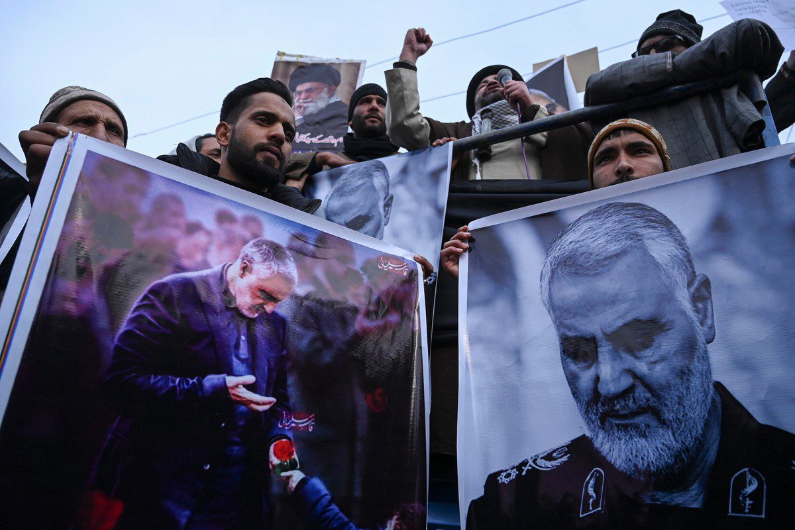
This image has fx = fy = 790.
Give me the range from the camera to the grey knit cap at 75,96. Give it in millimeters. 2202 millimeters or so.
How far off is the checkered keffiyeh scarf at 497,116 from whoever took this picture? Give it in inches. It's about 110 inches away.
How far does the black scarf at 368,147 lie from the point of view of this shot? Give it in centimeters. Maybe 295 centimeters.
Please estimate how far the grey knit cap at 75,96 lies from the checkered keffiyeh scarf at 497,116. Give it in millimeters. roughly 1386 millimeters
